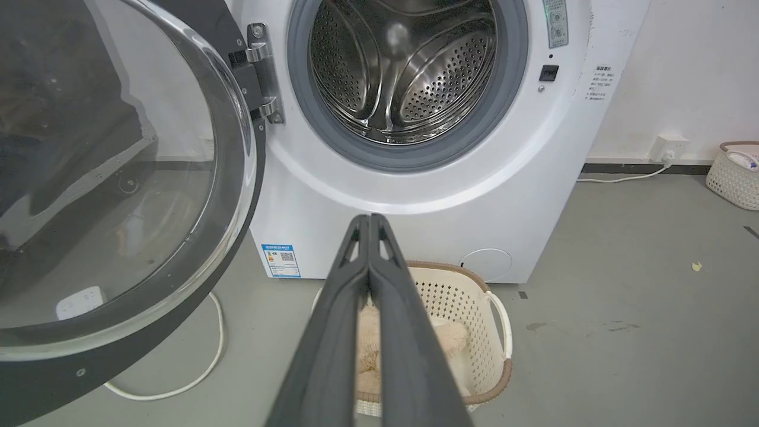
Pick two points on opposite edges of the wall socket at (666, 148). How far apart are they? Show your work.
Real size ≈ 10.4 cm
Edge pixels: (654, 142), (680, 156)
Apparent size = √((680 − 654)² + (156 − 142)²) = 30 px
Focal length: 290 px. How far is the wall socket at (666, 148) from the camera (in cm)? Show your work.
Distance = focal length × real size ÷ apparent size = 290 × 10.4 ÷ 30 = 100.5 cm
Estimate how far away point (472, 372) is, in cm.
50.9
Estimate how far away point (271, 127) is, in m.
0.478
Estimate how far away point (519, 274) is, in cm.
64.9
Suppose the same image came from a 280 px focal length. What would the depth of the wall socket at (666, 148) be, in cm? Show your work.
Distance = focal length × real size ÷ apparent size = 280 × 10.4 ÷ 30 = 97.1 cm
